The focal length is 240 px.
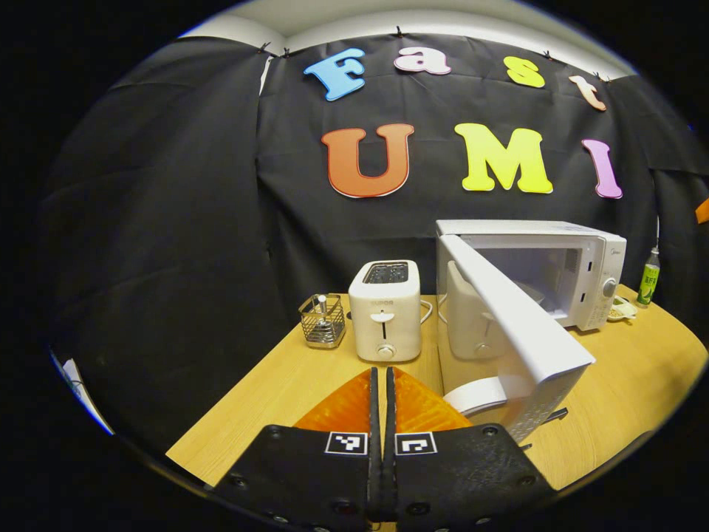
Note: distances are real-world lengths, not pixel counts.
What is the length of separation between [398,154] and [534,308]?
729 mm

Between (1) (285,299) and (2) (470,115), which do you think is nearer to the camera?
(2) (470,115)

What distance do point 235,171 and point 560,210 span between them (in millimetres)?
1153

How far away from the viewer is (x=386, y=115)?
2.154ft

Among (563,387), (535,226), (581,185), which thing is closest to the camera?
(563,387)

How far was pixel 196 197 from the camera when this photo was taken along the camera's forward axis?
0.593 m

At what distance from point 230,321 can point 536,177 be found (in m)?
1.201

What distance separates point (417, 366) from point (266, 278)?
2.098 feet

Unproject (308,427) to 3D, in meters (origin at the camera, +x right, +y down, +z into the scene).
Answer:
(-0.023, 0.075, 0.075)

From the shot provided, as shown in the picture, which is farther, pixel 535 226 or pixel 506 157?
pixel 506 157

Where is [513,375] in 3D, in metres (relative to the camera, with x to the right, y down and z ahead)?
(0.074, 0.060, 0.082)

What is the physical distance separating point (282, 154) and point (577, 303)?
3.305ft

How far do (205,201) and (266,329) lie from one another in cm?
55.5

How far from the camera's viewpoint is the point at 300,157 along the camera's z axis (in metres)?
0.737

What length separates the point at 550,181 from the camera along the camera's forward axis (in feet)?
1.867

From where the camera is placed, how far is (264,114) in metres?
0.713

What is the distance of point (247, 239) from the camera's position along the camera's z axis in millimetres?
757

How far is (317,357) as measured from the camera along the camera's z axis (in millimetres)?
439

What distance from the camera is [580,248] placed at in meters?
0.299

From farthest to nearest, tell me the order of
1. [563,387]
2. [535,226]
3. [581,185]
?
[581,185], [535,226], [563,387]

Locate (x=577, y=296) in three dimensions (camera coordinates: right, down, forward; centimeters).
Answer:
(45.3, 7.2, 32.0)

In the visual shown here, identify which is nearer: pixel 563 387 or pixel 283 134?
pixel 563 387

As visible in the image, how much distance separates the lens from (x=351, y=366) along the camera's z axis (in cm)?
40.2
